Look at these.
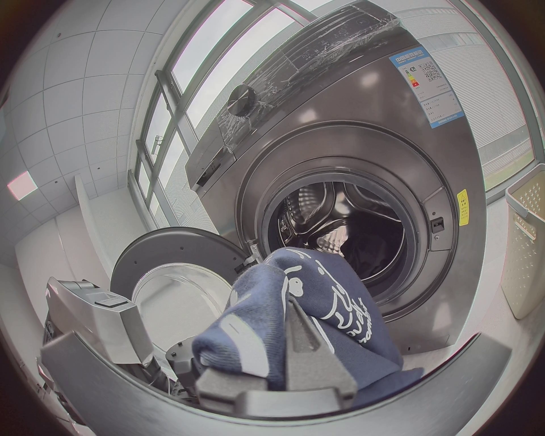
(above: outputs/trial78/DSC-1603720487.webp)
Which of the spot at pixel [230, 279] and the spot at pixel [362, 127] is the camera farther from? the spot at pixel [230, 279]
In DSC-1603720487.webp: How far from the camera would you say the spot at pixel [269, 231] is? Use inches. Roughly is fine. approximately 13 inches
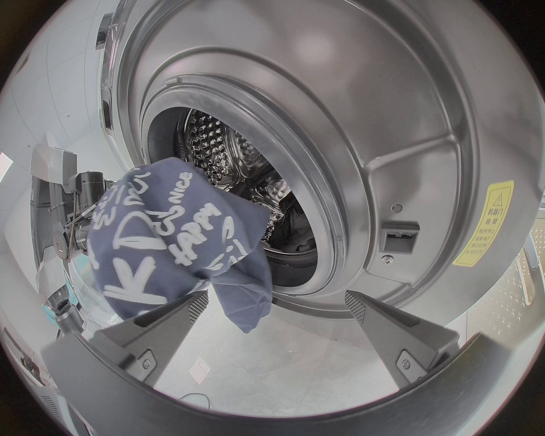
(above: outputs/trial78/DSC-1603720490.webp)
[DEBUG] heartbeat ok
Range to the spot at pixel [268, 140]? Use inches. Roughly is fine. approximately 3 inches
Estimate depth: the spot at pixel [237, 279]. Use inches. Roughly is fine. approximately 7 inches
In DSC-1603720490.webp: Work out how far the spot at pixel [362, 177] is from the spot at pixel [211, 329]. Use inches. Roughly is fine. approximately 30 inches
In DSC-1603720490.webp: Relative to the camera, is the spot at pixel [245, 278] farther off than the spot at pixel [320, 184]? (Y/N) Y
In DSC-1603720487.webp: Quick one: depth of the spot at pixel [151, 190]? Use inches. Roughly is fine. approximately 101 inches
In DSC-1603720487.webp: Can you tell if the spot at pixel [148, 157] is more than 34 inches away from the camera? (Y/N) Y
